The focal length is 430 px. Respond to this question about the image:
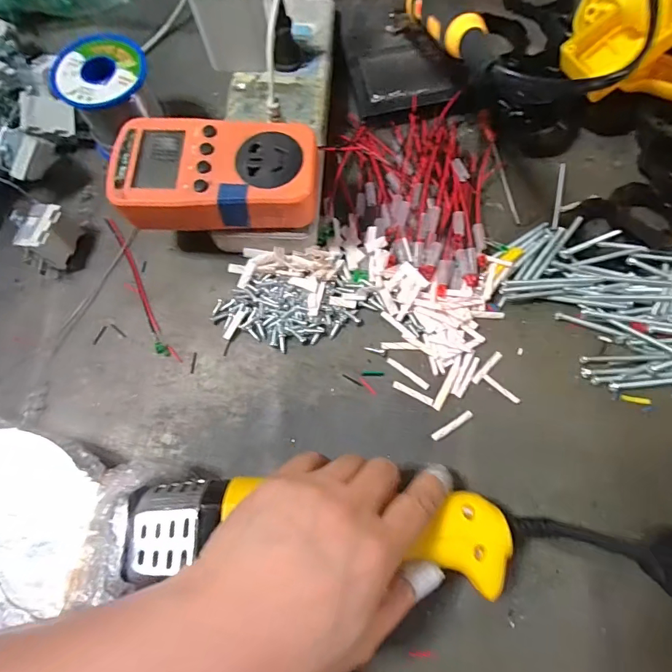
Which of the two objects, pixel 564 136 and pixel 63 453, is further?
pixel 564 136

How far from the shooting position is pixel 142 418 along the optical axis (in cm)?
28.2

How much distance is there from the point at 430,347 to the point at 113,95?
27.5 cm

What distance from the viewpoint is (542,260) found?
0.302 metres

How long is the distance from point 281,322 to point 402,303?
3.36 inches

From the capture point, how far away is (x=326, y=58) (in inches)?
13.11

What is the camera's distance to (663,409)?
275mm

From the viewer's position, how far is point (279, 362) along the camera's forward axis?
293 mm

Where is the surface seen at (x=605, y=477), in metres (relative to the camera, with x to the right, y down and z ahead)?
(0.168, 0.088, 0.264)

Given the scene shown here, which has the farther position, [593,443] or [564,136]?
[564,136]

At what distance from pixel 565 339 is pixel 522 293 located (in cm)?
4.2

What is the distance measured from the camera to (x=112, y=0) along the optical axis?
39.0 centimetres

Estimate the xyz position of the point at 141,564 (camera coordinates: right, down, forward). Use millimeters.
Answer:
(-97, 114, 212)

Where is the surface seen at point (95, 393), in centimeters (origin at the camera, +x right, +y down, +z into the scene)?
(-16.3, 3.9, 28.8)

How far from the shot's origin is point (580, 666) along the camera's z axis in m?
0.234

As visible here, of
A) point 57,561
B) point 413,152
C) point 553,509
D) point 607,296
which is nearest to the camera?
point 57,561

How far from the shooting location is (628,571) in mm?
244

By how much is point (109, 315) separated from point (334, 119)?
9.18 inches

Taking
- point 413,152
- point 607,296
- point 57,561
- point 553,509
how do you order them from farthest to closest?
point 413,152
point 607,296
point 553,509
point 57,561

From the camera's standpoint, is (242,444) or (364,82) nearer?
(242,444)

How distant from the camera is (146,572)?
21.1cm

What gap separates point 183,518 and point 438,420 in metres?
0.160

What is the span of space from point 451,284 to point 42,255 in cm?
29.1
